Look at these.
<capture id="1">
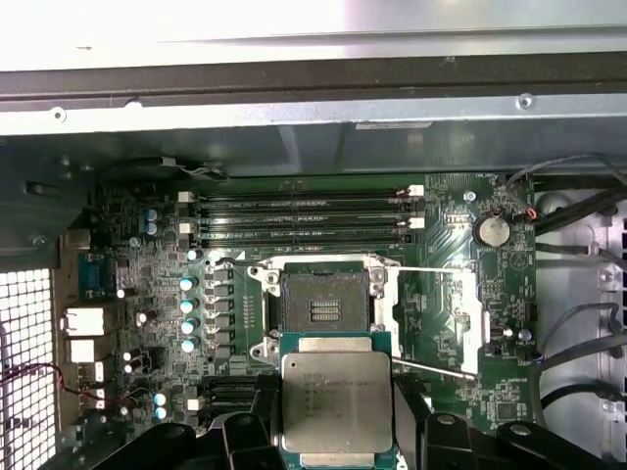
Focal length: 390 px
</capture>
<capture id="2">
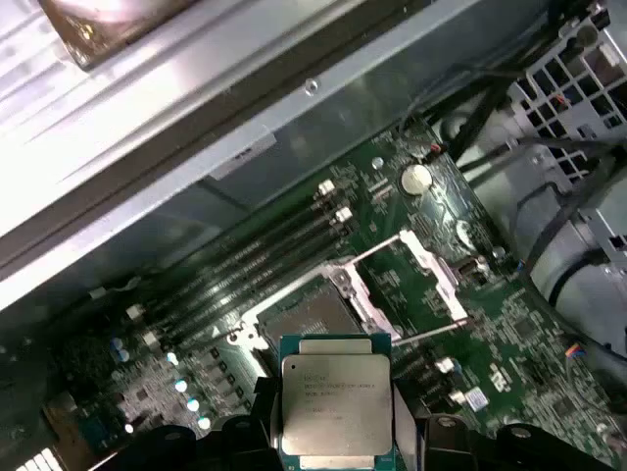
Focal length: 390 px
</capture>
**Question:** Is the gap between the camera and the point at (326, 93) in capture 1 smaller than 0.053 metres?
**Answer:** no

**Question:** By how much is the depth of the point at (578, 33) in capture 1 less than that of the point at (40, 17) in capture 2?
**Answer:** 0.054 metres

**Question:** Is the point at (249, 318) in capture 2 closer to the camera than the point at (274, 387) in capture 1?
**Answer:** no

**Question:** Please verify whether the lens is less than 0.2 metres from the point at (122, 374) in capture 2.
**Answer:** no

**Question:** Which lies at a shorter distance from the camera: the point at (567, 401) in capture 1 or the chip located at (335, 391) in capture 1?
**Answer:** the chip located at (335, 391) in capture 1

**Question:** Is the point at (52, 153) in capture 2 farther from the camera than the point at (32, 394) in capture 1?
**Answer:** yes

